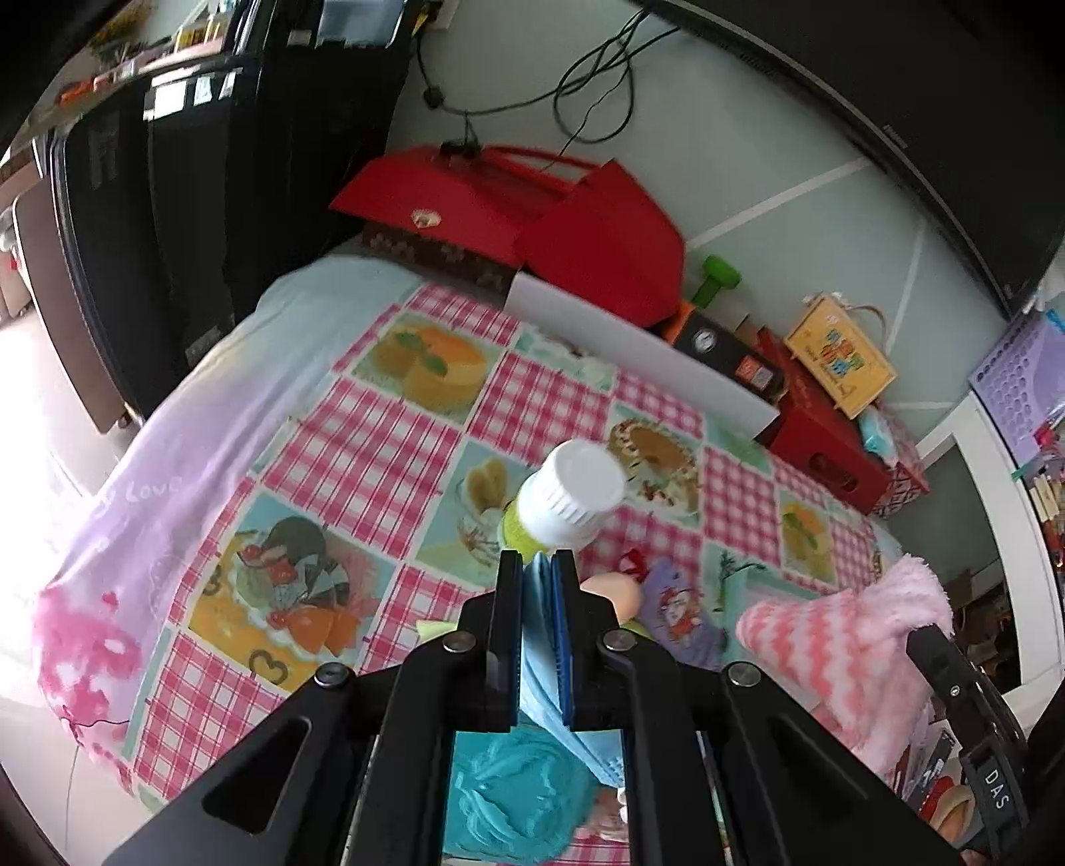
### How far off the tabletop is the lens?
0.275 metres

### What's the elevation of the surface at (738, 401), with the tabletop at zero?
0.017 metres

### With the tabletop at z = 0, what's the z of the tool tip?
0.155 metres

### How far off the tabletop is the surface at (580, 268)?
0.064 metres

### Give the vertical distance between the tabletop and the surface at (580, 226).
0.113 metres

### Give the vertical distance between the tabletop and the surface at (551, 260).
0.056 metres

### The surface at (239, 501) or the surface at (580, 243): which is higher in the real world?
the surface at (580, 243)

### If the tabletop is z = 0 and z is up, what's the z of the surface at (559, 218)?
0.111 metres

